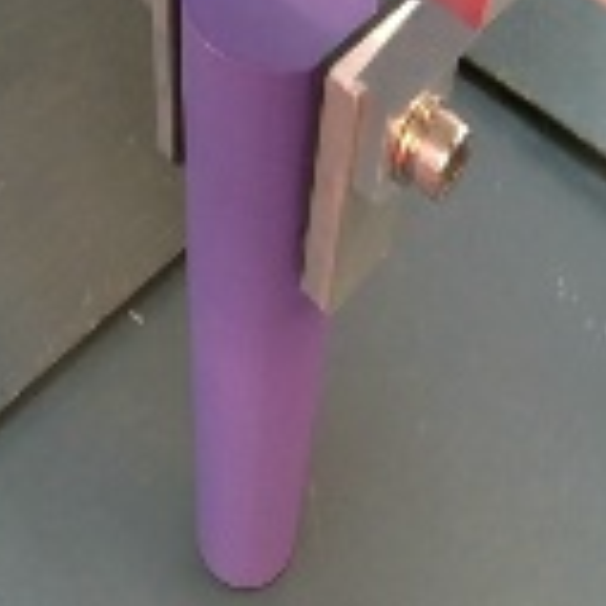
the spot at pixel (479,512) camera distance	25.3 centimeters.
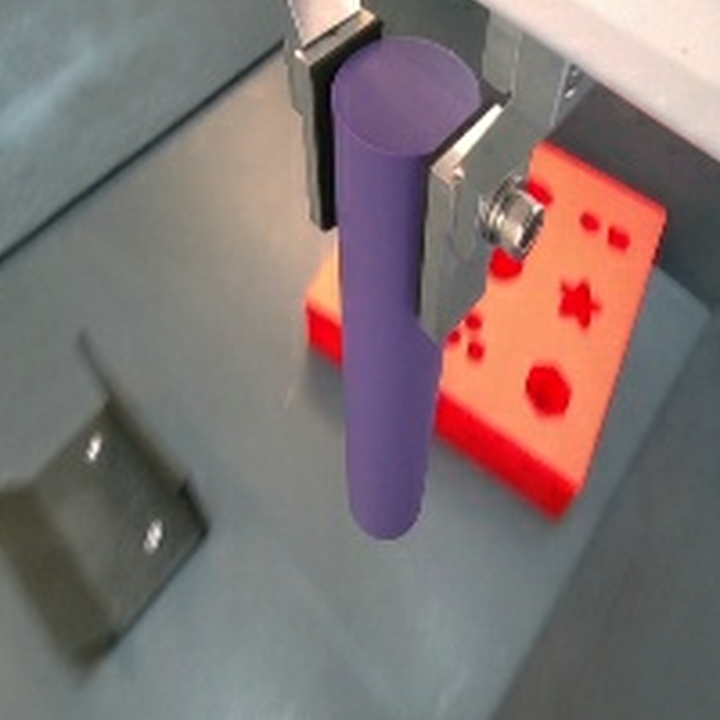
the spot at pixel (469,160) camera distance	10.5 centimeters.
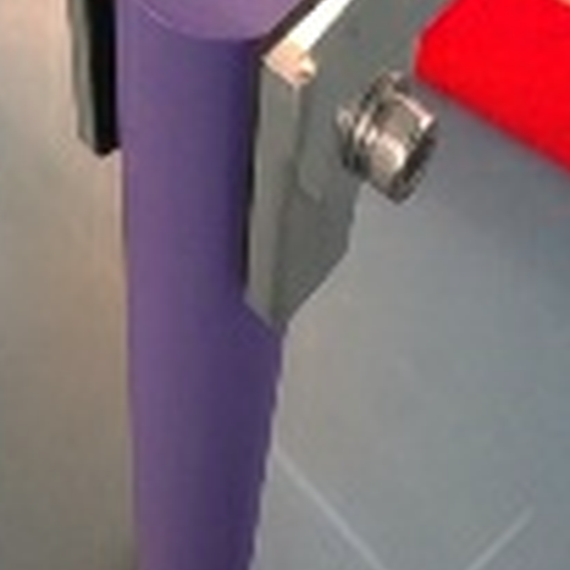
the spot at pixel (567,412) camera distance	28.9 centimeters.
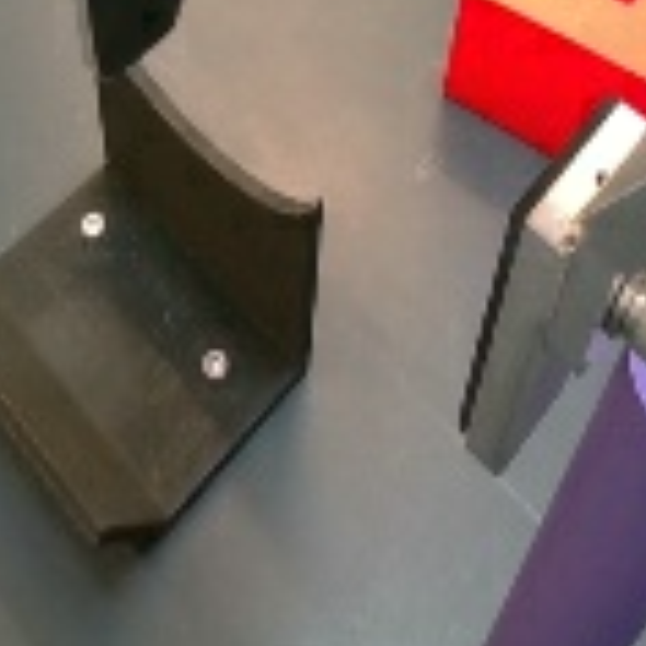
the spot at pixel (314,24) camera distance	44.3 centimeters.
